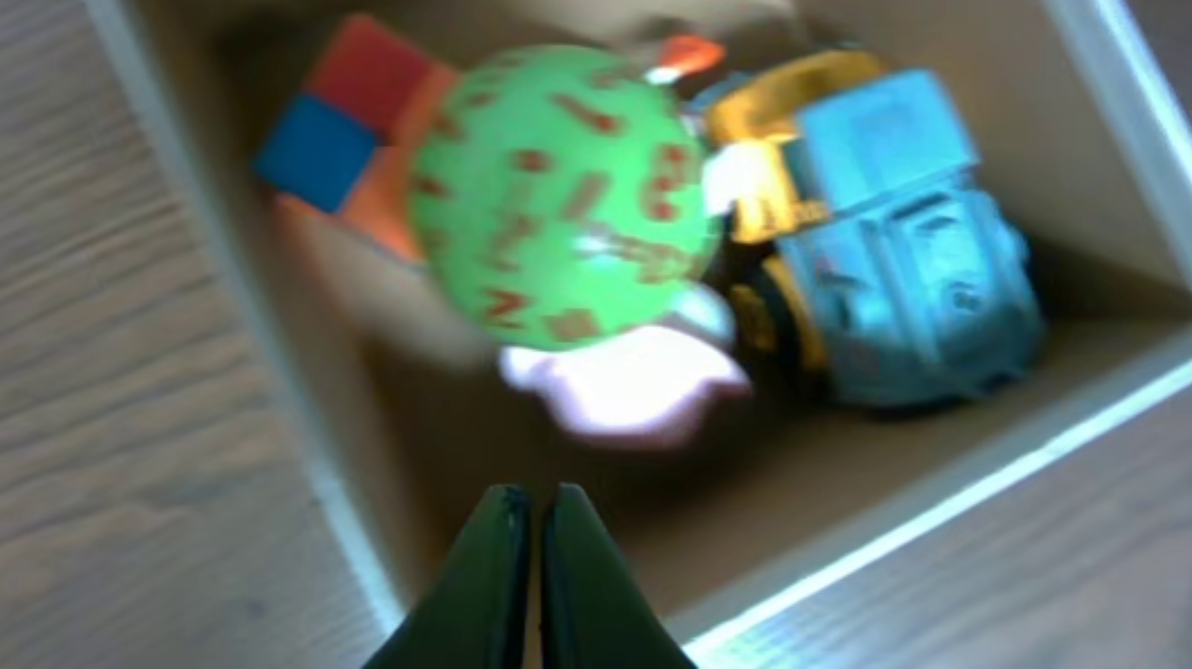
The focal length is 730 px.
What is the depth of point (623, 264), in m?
0.134
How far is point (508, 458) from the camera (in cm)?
23.6
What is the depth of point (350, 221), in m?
0.180
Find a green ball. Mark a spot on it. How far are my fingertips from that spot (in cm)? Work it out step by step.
Where the fingertips would meet: pixel (516, 524), depth ≈ 9.5 cm
Green ball: pixel (566, 230), depth ≈ 13.0 cm
Forward = object depth − fingertip depth = 13.0 − 9.5 = 3.5 cm
Right of the fingertips ≈ 0.9 cm
Down from the fingertips ≈ -4.0 cm
Straight-line distance = √(forward² + right² + down²) = √(3.5² + 0.9² + (-4.0)²) = 5.4 cm
